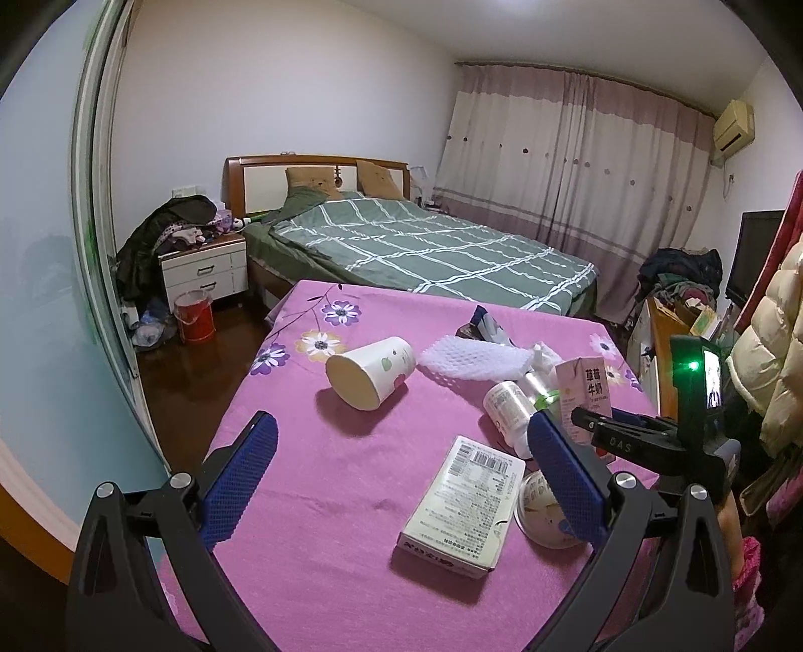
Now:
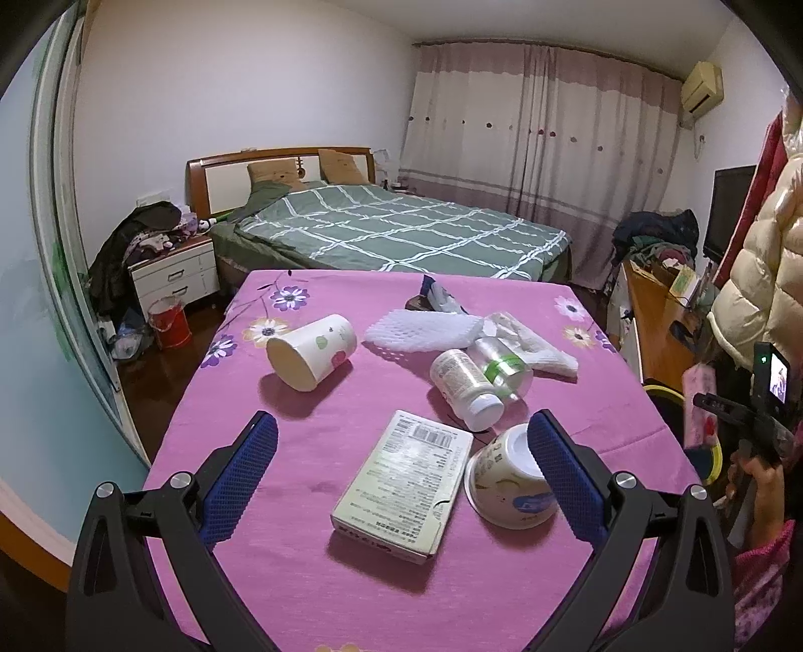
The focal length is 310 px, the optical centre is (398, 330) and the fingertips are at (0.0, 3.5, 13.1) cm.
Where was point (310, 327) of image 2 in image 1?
[373, 347]
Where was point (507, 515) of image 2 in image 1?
[551, 536]
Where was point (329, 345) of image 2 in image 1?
[393, 367]
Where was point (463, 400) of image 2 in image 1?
[516, 430]
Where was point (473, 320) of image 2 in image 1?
[524, 354]
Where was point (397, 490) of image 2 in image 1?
[462, 511]
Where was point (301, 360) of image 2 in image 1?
[368, 380]
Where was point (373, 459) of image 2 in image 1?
[439, 481]
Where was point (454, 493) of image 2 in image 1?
[511, 514]
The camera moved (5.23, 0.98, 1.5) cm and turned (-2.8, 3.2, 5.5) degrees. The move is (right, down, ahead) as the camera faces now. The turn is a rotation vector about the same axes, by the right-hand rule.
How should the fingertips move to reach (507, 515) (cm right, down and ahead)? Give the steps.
Same point in image 1: (551, 536)
Lens distortion: too large to triangulate
Estimated depth ≈ 20.5 cm
Right of the camera ≈ 8.8 cm
Down from the camera ≈ 14.9 cm
From the fingertips = (right, down, depth) - fingertips = (8.8, 14.9, 20.5) - (0.0, 3.5, 13.1) = (8.8, 11.4, 7.4) cm
Between the fingers? no
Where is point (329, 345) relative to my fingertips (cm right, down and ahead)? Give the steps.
Same point in image 1: (393, 367)
Lens distortion: small
Without the rotation = (393, 367) rotated by (2.8, -3.2, -5.5) degrees = (379, 353)
Parallax in x = 379 - 329 = 50 px
Pixels from centre = 379 - 398 = -19 px
Depth = (focal length · move right - pixels from centre · move ahead) / parallax = (310 · 5.23 - (-19) · 1.5) / 50 = (1621.3 - (-28.5)) / 50 = 1649.8 / 50 = 33.0 cm
Right of the camera = (x - centre x) · depth / focal length = (329 - 398) · 33.0 / 310 = -7.3 cm
Down from the camera = (y - centre y) · depth / focal length = (345 - 330) · 33.0 / 310 = 1.6 cm
From the fingertips = (right, down, depth) - fingertips = (-7.3, 1.6, 33.0) - (0.0, 3.5, 13.1) = (-7.3, -1.9, 19.9) cm
Between the fingers? no
